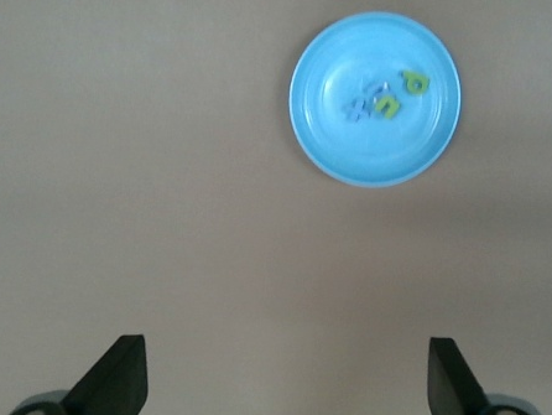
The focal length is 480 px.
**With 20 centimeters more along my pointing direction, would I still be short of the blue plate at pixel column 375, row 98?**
yes

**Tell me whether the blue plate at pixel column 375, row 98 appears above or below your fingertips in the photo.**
above

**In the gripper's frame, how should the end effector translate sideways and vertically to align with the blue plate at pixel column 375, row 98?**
right 0.079 meters and up 0.127 meters

